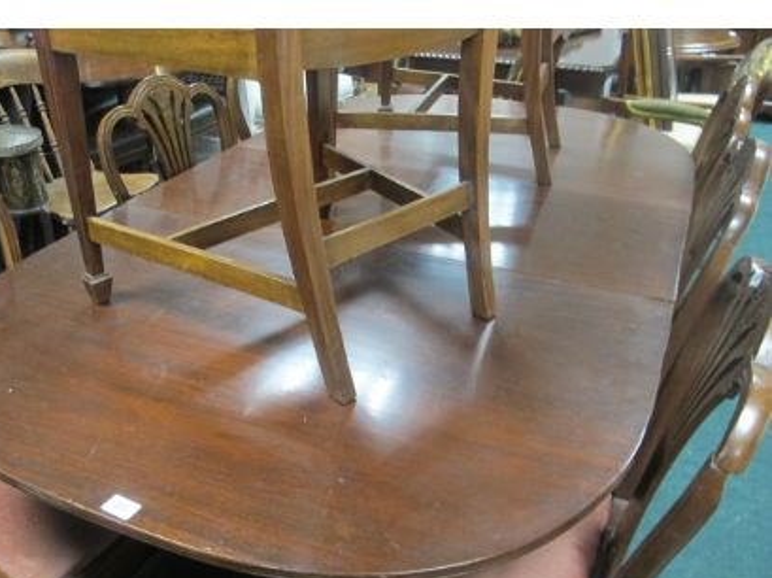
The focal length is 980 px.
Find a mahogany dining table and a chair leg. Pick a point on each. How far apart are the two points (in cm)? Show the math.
Mahogany dining table: pixel (423, 369), depth: about 133.9 cm
Chair leg: pixel (299, 201), depth: about 115.6 cm
Difference in the image plane: about 25.9 cm
Depth difference = 133.9 - 115.6 = 18.3 cm
Total distance = sqrt(difference in the image plane^2 + depth difference^2) = sqrt(25.9^2 + 18.3^2) = 31.7 cm
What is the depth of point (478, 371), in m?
1.336
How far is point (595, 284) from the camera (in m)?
1.551
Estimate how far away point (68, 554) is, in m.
1.429
